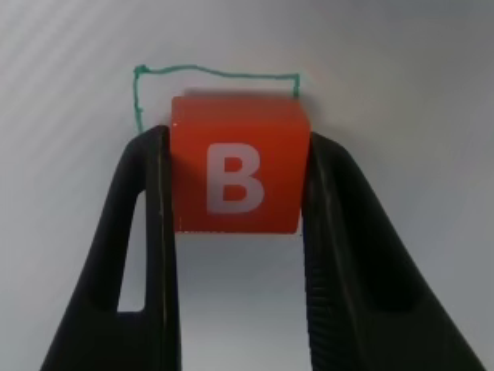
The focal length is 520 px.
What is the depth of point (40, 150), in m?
0.135
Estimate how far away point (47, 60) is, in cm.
12.4
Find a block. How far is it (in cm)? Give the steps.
Location: (238, 135)
Opposite edges: (240, 97), (240, 232)
Size in pixels = 232 - 97 = 135 px
Real size ≈ 3.2 cm
Distance = focal length × real size / size in pixels = 520 × 3.2 / 135 = 12.3 cm
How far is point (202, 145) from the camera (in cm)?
11.5
